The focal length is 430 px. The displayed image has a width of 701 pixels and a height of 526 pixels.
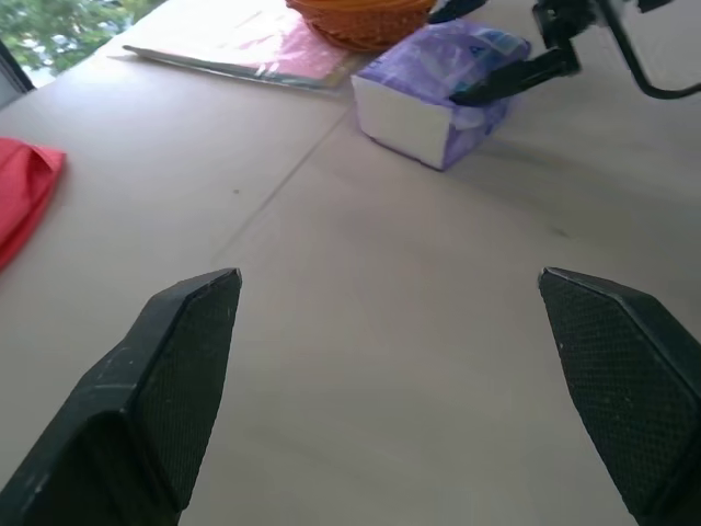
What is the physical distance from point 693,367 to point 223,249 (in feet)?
0.969

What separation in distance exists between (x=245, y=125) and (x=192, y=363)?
1.263 ft

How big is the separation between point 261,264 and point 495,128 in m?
0.229

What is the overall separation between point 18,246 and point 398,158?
1.040 feet

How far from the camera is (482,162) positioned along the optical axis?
0.349 metres

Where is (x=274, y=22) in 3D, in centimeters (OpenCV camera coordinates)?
(-9.4, -30.0, 53.0)

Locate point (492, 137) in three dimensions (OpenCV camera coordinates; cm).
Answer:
(12.1, -10.9, 36.7)

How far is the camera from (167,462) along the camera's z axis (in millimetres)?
63

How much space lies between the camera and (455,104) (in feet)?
1.002

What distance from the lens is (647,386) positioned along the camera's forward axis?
0.065 metres

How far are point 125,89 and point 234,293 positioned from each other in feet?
1.668

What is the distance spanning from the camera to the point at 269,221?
33.2 cm

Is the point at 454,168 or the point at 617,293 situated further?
the point at 454,168

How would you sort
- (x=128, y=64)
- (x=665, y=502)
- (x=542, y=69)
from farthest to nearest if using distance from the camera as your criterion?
(x=128, y=64), (x=542, y=69), (x=665, y=502)

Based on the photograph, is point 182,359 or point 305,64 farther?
point 305,64

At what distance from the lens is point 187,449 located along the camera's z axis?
0.228 ft

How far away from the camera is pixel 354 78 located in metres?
0.343

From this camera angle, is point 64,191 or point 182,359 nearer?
point 182,359

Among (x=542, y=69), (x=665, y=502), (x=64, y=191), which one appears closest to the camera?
(x=665, y=502)

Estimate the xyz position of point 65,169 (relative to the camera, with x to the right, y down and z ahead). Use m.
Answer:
(-0.274, -0.092, 0.409)

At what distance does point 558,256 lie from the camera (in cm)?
27.7

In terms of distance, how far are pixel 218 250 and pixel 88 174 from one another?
0.183 m

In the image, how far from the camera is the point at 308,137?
0.393m
